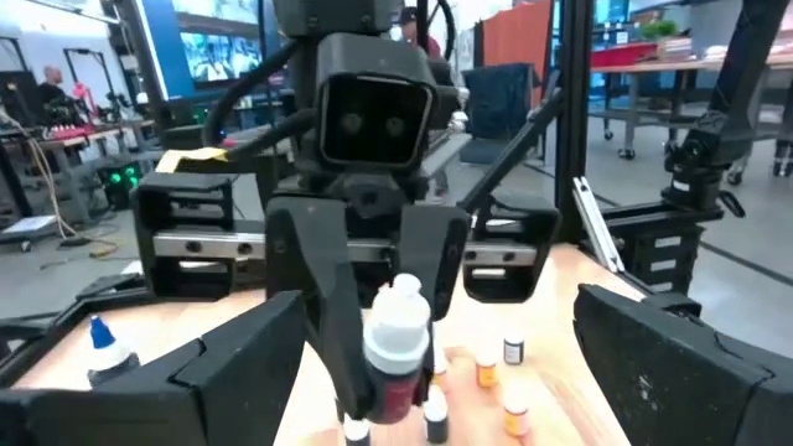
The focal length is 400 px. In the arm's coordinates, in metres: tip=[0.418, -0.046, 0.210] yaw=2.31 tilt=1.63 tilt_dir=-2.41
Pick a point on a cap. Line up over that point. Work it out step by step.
Cap: pixel (103, 338)
Where the gripper would land: (442, 369)
Error right in the image ≈ -0.239 m
Error up in the image ≈ 0.158 m
Image right, in the arm's axes = (cos(yaw), sin(yaw)) = (cos(2.31), sin(2.31)) = (-0.674, 0.739)
Image up, in the arm's axes = (-sin(yaw), cos(yaw)) = (-0.739, -0.674)
Move = error right * image right + error up * image up = -0.239 * (-0.674, 0.739) + 0.158 * (-0.739, -0.674) = (0.044, -0.283) m
New position = tip + move = (0.418, -0.046) + (0.044, -0.283) = (0.462, -0.329) m
Length of the move = sqrt(0.044^2 + (-0.283)^2) = 0.286 m
Lined up already (within 0.02 m)? 0.286 >= 0.02, so no
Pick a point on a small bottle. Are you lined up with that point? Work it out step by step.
Small bottle: pixel (114, 359)
Where the gripper would land: (442, 369)
Error right in the image ≈ -0.234 m
Error up in the image ≈ 0.155 m
Image right, in the arm's axes = (cos(yaw), sin(yaw)) = (cos(2.31), sin(2.31)) = (-0.674, 0.739)
Image up, in the arm's axes = (-sin(yaw), cos(yaw)) = (-0.739, -0.674)
Move = error right * image right + error up * image up = -0.234 * (-0.674, 0.739) + 0.155 * (-0.739, -0.674) = (0.043, -0.277) m
New position = tip + move = (0.418, -0.046) + (0.043, -0.277) = (0.461, -0.323) m
Length of the move = sqrt(0.043^2 + (-0.277)^2) = 0.280 m
Lined up (within 0.02 m)? 0.280 >= 0.02, so no
